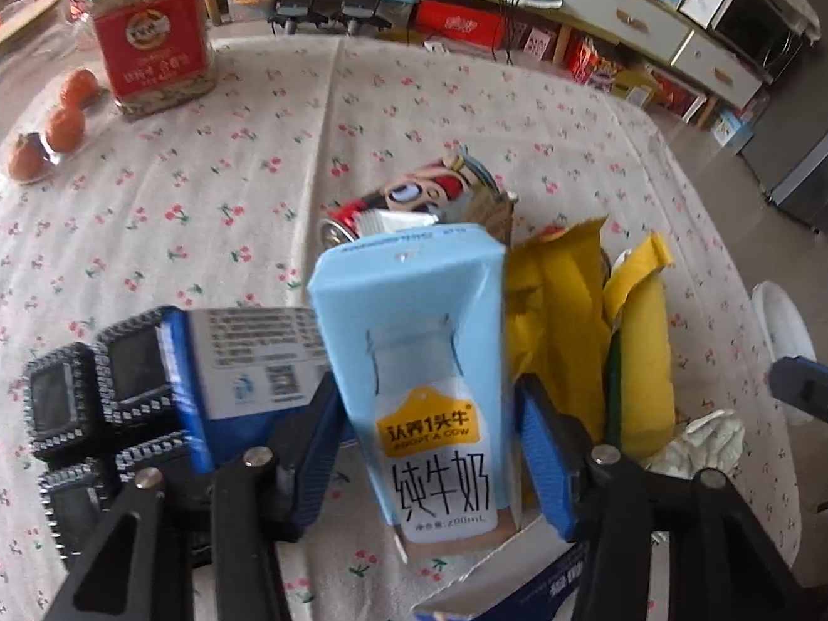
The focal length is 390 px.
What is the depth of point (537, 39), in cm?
104.6
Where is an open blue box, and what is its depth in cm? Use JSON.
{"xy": [509, 600], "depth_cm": 9.8}
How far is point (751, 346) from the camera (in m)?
0.266
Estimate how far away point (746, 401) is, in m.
0.227
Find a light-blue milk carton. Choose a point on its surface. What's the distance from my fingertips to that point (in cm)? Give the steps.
Where the fingertips would meet: at (429, 386), depth ≈ 13.1 cm
Light-blue milk carton: at (421, 368), depth ≈ 9.4 cm
Forward = object depth - fingertip depth = 9.4 - 13.1 = -3.7 cm
Right of the fingertips ≈ -0.2 cm
Down from the fingertips ≈ -1.4 cm
Distance = √(forward² + right² + down²) = √((-3.7)² + (-0.2)² + (-1.4)²) = 4.0 cm
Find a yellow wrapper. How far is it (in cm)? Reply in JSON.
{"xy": [562, 331], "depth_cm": 14.1}
